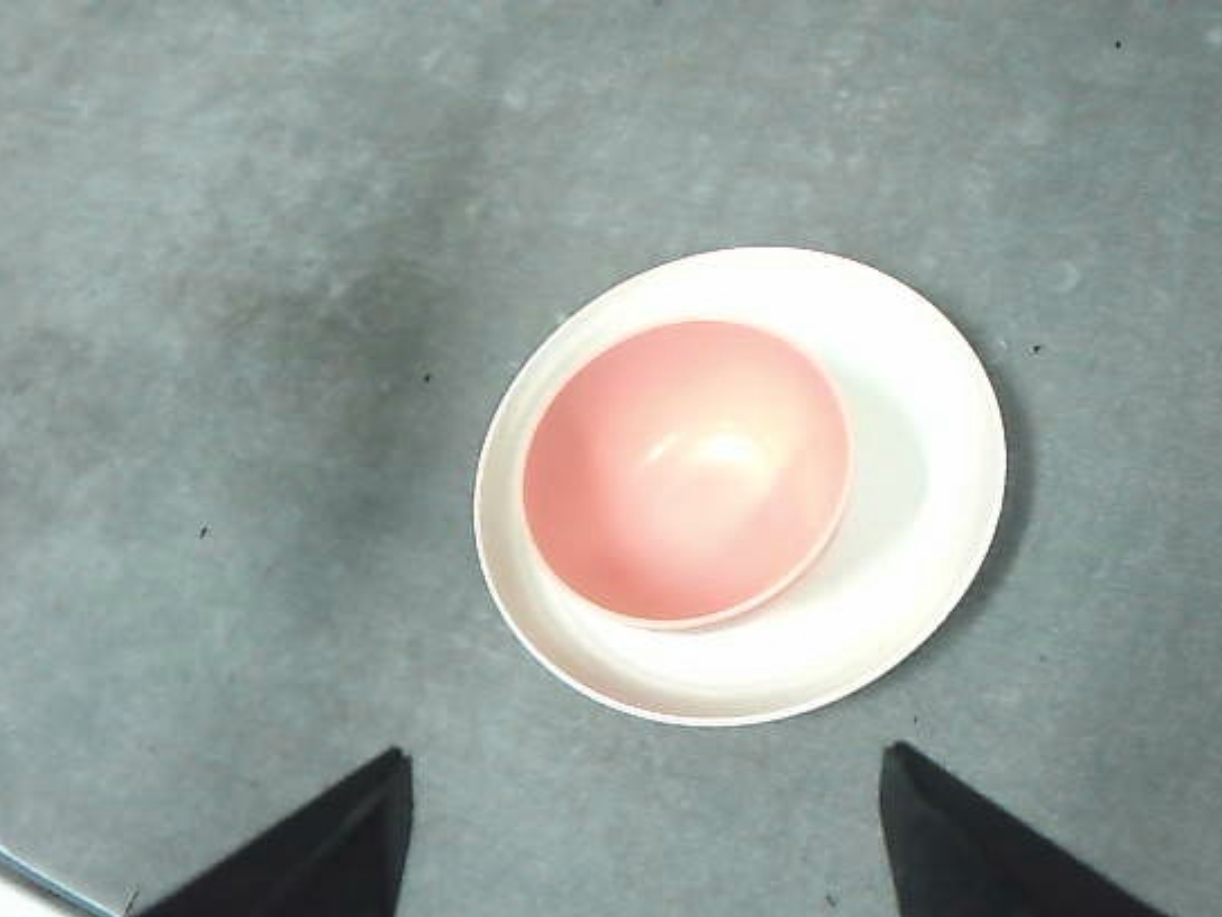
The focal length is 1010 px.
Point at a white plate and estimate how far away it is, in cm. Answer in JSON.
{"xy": [904, 556], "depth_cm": 37.2}
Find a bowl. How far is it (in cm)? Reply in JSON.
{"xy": [688, 461], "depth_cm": 41.5}
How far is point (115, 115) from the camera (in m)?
0.611
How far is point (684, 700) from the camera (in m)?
0.363
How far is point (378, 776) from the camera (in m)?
0.112
